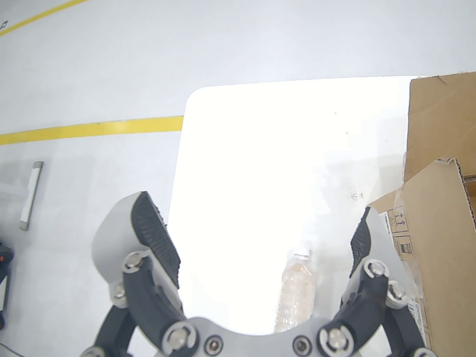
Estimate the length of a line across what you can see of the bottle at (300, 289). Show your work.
Physical size ≈ 6.4 cm
Edge pixels: (281, 287), (314, 292)
Size in pixels = √((314 - 281)² + (292 - 287)²) = 33 px
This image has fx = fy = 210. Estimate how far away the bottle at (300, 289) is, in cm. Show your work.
Depth = focal length × physical size / size in pixels = 210 × 6.4 / 33 = 40.7 cm
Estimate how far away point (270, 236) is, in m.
0.433
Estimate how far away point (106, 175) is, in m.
1.261
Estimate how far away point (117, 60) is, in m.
1.435
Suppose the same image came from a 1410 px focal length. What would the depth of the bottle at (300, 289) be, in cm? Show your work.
Depth = focal length × physical size / size in pixels = 1410 × 6.4 / 33 = 273.5 cm
